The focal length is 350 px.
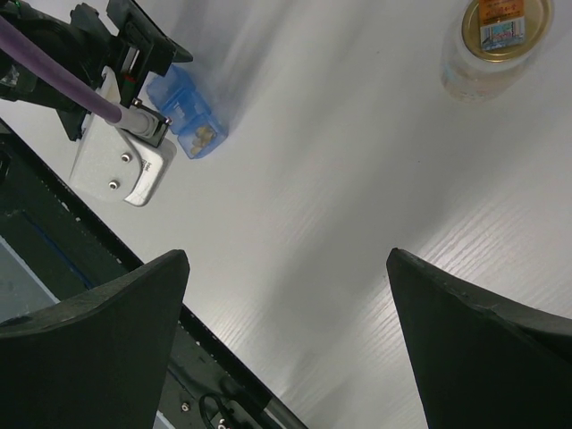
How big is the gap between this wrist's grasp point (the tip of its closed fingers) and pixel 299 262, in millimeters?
179

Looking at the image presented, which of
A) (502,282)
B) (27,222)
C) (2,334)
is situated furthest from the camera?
(27,222)

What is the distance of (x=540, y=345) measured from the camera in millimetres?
59

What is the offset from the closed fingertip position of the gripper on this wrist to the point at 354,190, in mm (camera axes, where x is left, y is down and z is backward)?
(-56, -39, -147)

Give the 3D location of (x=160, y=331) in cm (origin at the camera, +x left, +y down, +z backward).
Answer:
(4.4, 3.9, -11.8)

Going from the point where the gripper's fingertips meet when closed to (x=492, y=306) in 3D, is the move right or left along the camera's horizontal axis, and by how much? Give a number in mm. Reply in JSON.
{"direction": "right", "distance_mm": 50}

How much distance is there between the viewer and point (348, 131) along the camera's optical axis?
11.41 inches

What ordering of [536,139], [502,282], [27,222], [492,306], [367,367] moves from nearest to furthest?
[492,306] → [536,139] → [502,282] → [367,367] → [27,222]

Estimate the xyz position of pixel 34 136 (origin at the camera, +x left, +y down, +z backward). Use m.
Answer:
(0.318, -0.100, -0.429)

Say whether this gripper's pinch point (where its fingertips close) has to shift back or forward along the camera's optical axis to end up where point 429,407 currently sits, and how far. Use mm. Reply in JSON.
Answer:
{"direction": "back", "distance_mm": 42}

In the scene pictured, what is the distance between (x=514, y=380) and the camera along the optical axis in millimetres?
67

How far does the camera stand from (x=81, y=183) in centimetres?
19.9

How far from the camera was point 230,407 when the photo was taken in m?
0.38

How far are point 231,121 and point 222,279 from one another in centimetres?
15.8

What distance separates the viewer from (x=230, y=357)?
37.8 centimetres

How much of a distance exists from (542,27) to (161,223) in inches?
13.76

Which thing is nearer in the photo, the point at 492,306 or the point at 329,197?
the point at 492,306

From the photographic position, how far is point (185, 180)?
35.8cm

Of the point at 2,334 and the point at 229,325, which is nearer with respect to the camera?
the point at 2,334

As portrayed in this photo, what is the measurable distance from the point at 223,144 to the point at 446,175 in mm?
199

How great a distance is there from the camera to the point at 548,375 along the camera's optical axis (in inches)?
2.28

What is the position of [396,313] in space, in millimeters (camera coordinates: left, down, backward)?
(-92, 83, -301)

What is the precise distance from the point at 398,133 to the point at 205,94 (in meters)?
0.18

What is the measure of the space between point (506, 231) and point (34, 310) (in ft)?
1.88

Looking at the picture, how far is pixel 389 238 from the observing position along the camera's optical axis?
0.959 ft

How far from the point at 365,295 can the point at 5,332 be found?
0.28 metres
